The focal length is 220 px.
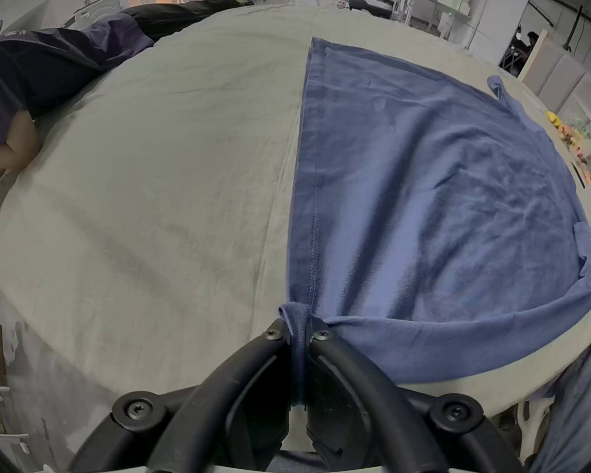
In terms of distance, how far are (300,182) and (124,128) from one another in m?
0.227

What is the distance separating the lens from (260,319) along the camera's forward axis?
0.407 ft

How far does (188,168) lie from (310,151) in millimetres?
104

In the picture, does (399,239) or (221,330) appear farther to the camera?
(399,239)

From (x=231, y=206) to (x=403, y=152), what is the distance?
16.2 centimetres

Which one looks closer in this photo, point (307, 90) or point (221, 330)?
point (221, 330)

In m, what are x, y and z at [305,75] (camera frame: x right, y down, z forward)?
(0.012, -0.207, 0.236)

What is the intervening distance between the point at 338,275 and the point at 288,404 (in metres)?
0.078

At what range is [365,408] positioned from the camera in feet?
0.164

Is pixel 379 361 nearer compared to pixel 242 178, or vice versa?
pixel 379 361

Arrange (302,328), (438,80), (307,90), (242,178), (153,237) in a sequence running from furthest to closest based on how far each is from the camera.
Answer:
(438,80) > (307,90) > (242,178) > (153,237) > (302,328)

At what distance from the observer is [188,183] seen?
16.0cm

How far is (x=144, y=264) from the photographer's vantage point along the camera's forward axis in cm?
13.2

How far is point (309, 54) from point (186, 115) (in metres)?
0.225

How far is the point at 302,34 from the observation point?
0.330m

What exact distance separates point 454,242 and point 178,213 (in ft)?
0.701

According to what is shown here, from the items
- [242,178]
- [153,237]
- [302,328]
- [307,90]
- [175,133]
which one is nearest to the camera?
[302,328]

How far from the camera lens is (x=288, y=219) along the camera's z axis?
15.0 cm

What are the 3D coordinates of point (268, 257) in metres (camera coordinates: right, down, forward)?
(-0.017, 0.013, 0.140)

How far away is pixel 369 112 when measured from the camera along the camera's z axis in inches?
8.19

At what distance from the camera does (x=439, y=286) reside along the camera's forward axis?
0.133 metres

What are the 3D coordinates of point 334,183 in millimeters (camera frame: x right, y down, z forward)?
(30, -41, 164)

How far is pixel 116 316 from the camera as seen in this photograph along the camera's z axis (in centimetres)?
11.5
